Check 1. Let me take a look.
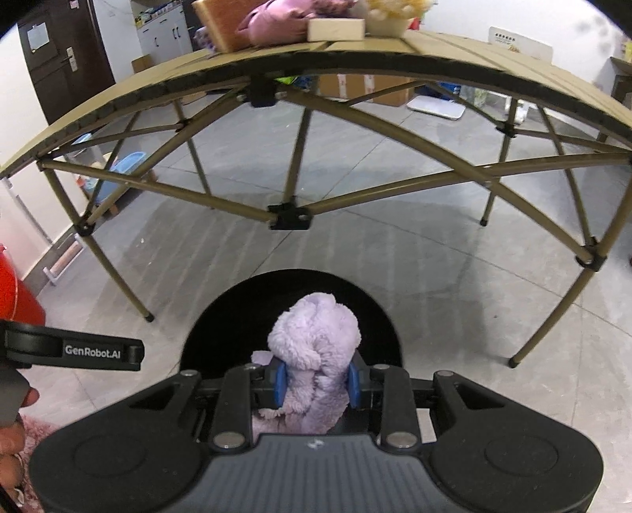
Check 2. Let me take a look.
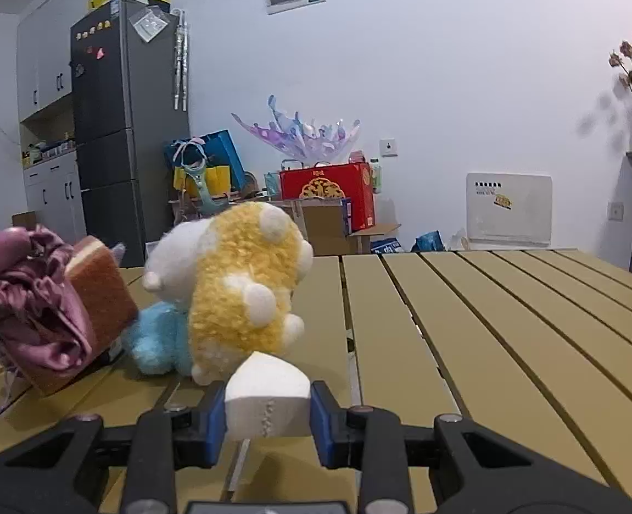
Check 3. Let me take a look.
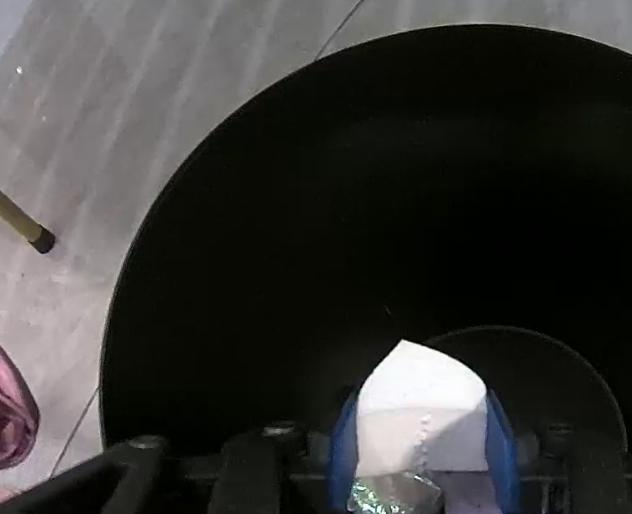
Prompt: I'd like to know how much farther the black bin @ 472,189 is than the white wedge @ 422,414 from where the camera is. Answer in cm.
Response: 13.9

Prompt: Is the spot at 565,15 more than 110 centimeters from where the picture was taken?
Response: No.

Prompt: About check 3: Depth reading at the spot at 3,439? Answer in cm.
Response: 18.4

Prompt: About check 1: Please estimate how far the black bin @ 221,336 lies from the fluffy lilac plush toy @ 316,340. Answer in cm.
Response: 24.2

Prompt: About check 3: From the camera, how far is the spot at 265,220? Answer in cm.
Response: 24.1

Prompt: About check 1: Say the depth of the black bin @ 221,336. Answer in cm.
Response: 33.1

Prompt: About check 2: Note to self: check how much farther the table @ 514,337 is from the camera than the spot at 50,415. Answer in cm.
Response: 9.0

